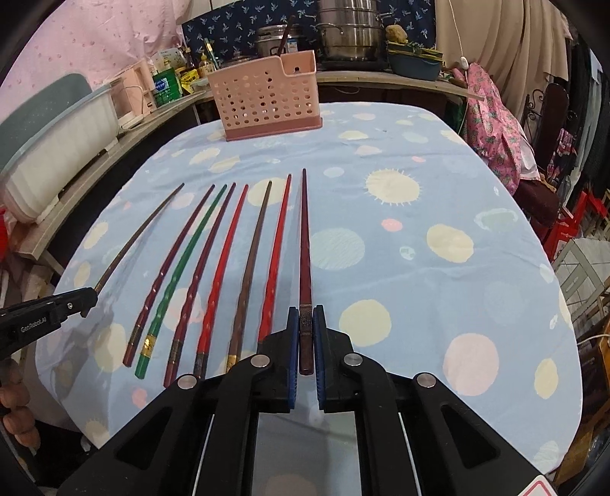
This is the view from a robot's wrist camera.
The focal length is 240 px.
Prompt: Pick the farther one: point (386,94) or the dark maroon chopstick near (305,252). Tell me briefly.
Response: I think point (386,94).

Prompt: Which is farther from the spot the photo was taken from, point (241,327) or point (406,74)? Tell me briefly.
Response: Point (406,74) is the more distant one.

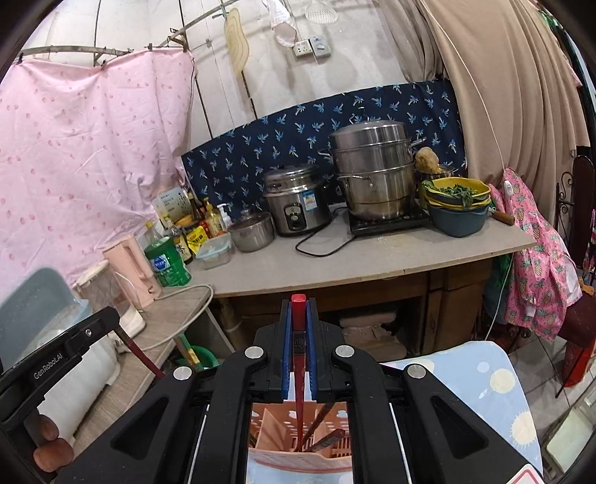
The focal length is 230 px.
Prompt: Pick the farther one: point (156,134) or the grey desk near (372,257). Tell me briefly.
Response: I think point (156,134).

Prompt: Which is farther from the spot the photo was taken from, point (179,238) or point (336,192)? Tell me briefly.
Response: Point (336,192) is the more distant one.

